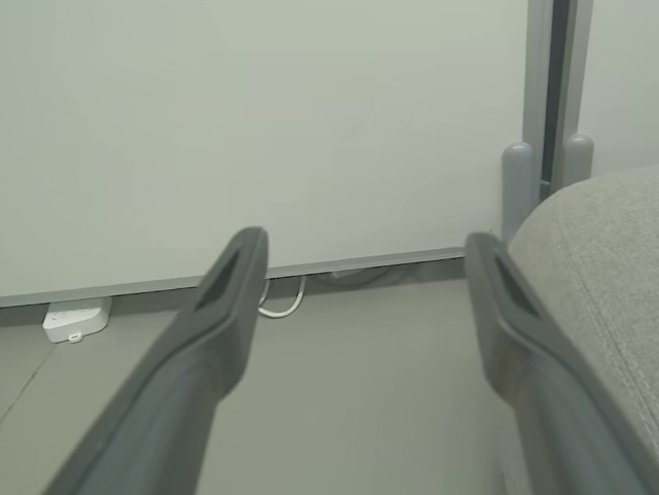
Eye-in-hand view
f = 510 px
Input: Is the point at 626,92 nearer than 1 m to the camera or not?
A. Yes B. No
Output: A
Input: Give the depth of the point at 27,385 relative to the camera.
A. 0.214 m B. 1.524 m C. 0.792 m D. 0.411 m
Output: C
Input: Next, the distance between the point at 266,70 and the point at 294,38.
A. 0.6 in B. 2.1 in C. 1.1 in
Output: B
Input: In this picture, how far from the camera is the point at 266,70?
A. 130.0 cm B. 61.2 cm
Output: B
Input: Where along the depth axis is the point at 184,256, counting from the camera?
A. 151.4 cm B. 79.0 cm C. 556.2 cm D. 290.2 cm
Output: B
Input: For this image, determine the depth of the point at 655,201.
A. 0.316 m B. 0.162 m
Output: A
